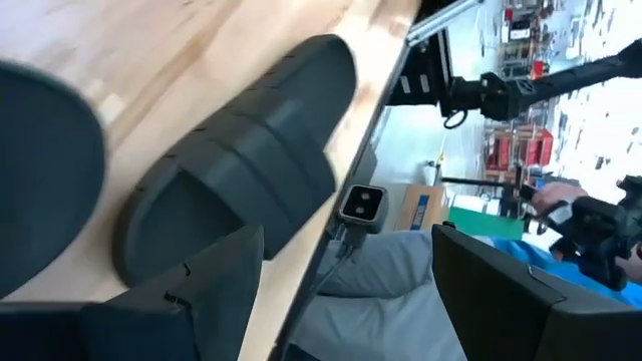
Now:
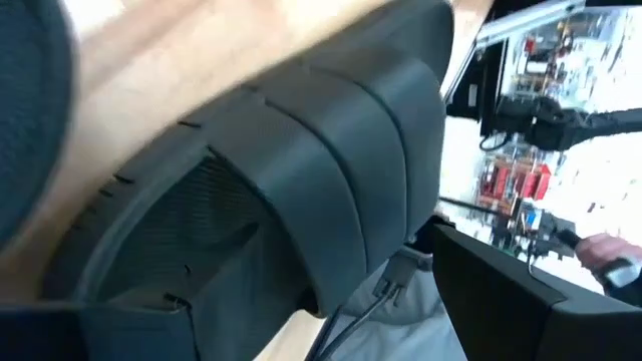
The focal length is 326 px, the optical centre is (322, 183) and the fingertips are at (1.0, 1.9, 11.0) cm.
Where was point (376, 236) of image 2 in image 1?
[291, 205]
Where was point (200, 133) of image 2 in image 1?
[175, 160]
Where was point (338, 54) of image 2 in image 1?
[249, 100]
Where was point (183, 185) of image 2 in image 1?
[170, 187]
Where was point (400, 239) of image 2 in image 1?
[310, 205]
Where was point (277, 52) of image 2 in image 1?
[218, 102]
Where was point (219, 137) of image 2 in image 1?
[185, 161]
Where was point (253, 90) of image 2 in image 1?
[201, 131]
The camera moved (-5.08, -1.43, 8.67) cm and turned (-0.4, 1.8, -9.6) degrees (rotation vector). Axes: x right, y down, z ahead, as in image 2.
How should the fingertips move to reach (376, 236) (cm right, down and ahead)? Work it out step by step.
Same point in image 1: (291, 205)
Lens distortion: small
Without the rotation = (291, 205) rotated by (0.4, -1.8, 9.6) degrees = (278, 196)
Parallax in x = 278 - 376 = -98 px
Pixels from centre = 278 - 322 = -44 px
Depth = (focal length * move right - pixels from centre * move ahead) / parallax = (326 * (-5.08) - (-44) * 8.67) / (-98) = (-1656.08 - (-381.48)) / (-98) = -1274.6 / (-98) = 13.0 cm
Right of the camera = (x - centre x) * depth / focal length = (376 - 322) * 13.0 / 326 = 2.2 cm
Down from the camera = (y - centre y) * depth / focal length = (236 - 183) * 13.0 / 326 = 2.1 cm
From the fingertips = (right, down, depth) - fingertips = (2.2, 2.1, 13.0) - (1.0, 1.9, 11.0) = (1.2, 0.2, 2.0) cm
Would closing now pinch that exact spot? no
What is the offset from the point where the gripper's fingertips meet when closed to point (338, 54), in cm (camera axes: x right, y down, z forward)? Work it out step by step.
Same point in image 1: (249, 100)
Lens distortion: small
Without the rotation = (249, 100) rotated by (0.4, -1.8, 9.6) degrees = (253, 85)
Parallax in x = 253 - 338 = -85 px
Pixels from centre = 253 - 322 = -69 px
Depth = (focal length * move right - pixels from centre * move ahead) / parallax = (326 * (-5.08) - (-69) * 8.67) / (-85) = (-1656.08 - (-598.23)) / (-85) = -1057.85 / (-85) = 12.4 cm
Right of the camera = (x - centre x) * depth / focal length = (338 - 322) * 12.4 / 326 = 0.6 cm
Down from the camera = (y - centre y) * depth / focal length = (54 - 183) * 12.4 / 326 = -4.9 cm
From the fingertips = (right, down, depth) - fingertips = (0.6, -4.9, 12.4) - (1.0, 1.9, 11.0) = (-0.4, -6.8, 1.4) cm
Would closing now pinch that exact spot? no
